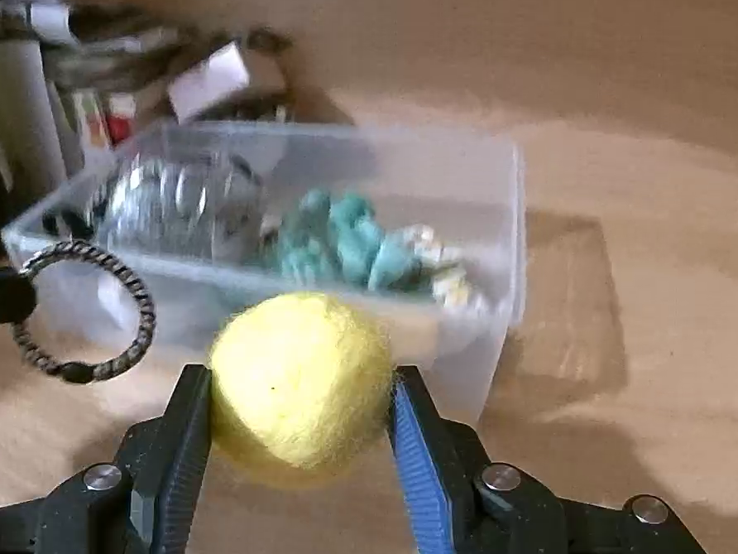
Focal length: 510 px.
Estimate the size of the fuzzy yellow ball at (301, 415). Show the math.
True span ≈ 4.5 cm
Edges: (298, 292), (303, 485)
Span in the image = √((303 − 298)² + (485 − 292)²) = 193 px
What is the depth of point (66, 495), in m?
0.069
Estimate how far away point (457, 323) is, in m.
0.180
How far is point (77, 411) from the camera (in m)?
0.237
